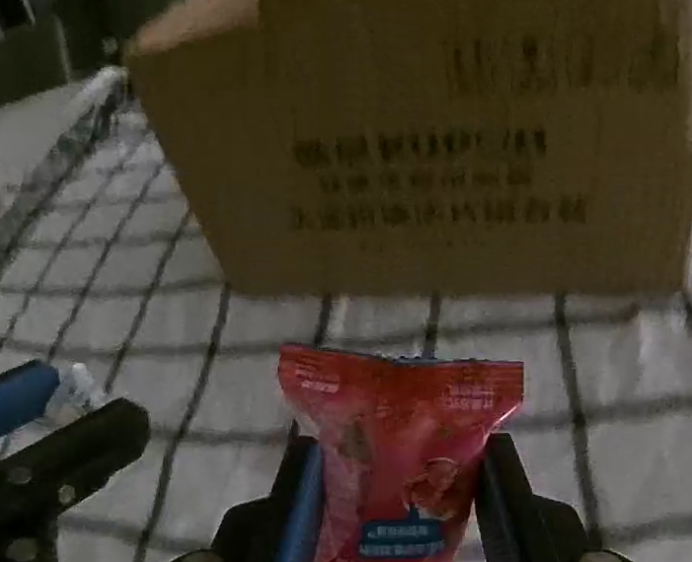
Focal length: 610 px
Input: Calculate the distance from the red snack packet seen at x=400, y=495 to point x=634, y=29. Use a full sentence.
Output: Between the red snack packet seen at x=400, y=495 and point x=634, y=29, the distance is 162 mm.
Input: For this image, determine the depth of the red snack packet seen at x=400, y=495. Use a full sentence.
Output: The estimated depth of the red snack packet seen at x=400, y=495 from the camera is 108 mm.
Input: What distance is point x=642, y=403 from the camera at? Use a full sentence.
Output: Point x=642, y=403 sits 216 mm from the camera.
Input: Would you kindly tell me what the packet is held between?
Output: The packet is held between the dark jaws of the gripper.
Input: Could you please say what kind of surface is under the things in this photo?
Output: A white cloth with dark grid lines
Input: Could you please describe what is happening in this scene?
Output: A black gripper with a blue strip is holding a shiny red printed packet in the foreground. Behind it, a brown cardboard box with dark printed text sits on a white cloth with a dark grid pattern. Part of another black and blue gripper or tool is visible at the left edge.
